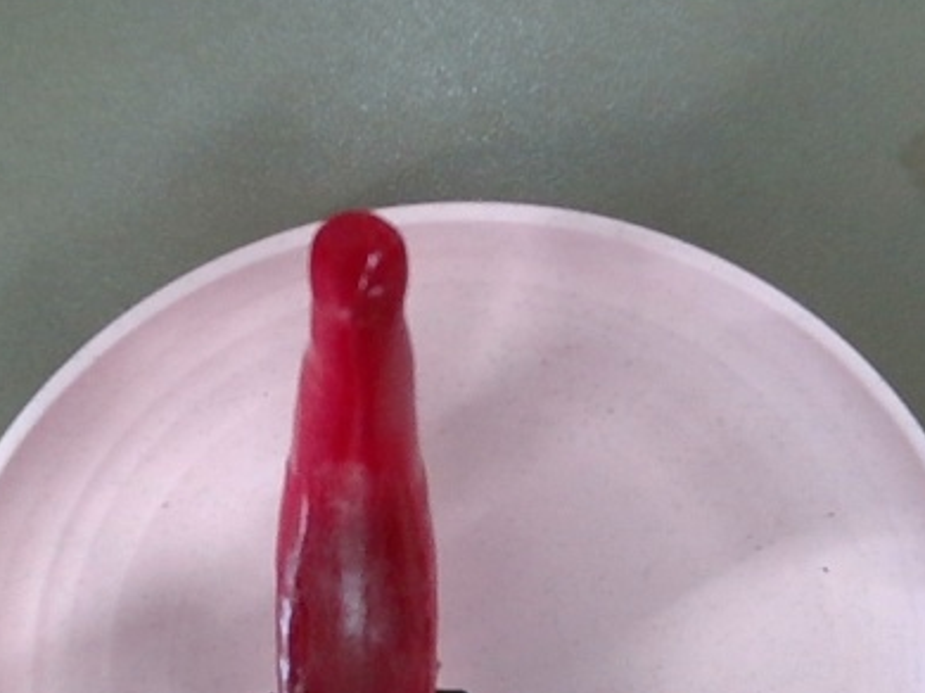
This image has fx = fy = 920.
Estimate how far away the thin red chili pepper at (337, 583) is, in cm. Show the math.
True size ~ 2.3 cm
Edge pixels: (278, 583), (435, 583)
Size in pixels = 435 - 278 = 157 px
Depth = focal length * true size / size in pixels = 920 * 2.3 / 157 = 13.5 cm
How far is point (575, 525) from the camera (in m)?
0.180
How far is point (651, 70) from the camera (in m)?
0.168
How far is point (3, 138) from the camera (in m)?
0.168
